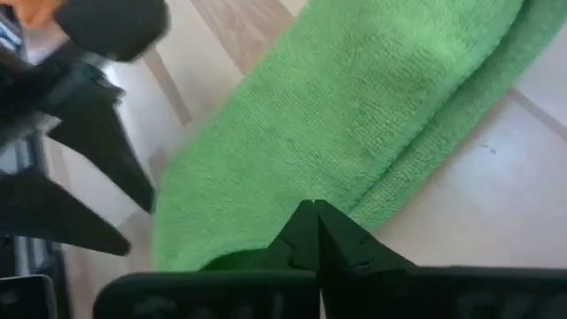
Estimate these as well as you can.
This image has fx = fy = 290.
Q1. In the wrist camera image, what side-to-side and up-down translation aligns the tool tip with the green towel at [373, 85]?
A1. right: 2.9 cm, up: 4.2 cm

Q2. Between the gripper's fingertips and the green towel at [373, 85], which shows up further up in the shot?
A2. the green towel at [373, 85]

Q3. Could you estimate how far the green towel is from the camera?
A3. 12.7 cm

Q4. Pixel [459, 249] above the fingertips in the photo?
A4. no

